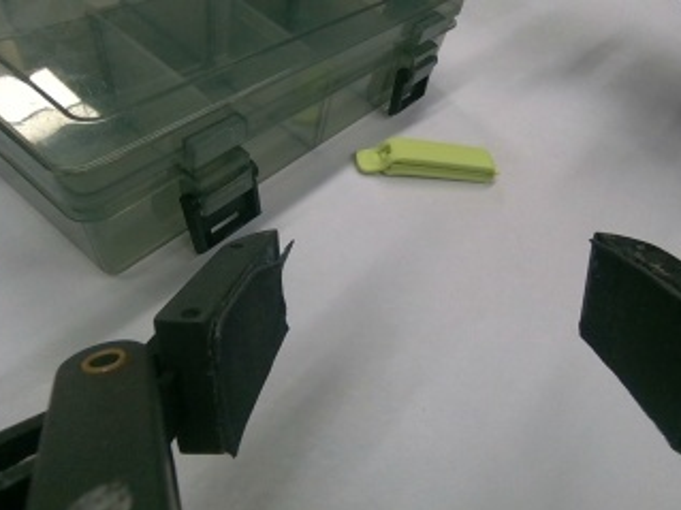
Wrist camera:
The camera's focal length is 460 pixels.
<question>Someone wants to drag the latch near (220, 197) to the lid. Do they drag it right or left in the picture?</question>
<answer>left</answer>
<question>Relative to the photo, should the lid be pushed down or up so it arrives at the latch?</question>
<answer>down</answer>
<question>Is the latch over 1 centimeter wide?</question>
<answer>yes</answer>
<question>Considering the location of the latch near (220, 197), what displacement along the camera's left/right, up/down and forward/back would the box near (186, 133) need to reach it?</question>
<answer>right 0.4 centimeters / down 1.6 centimeters / forward 1.5 centimeters</answer>
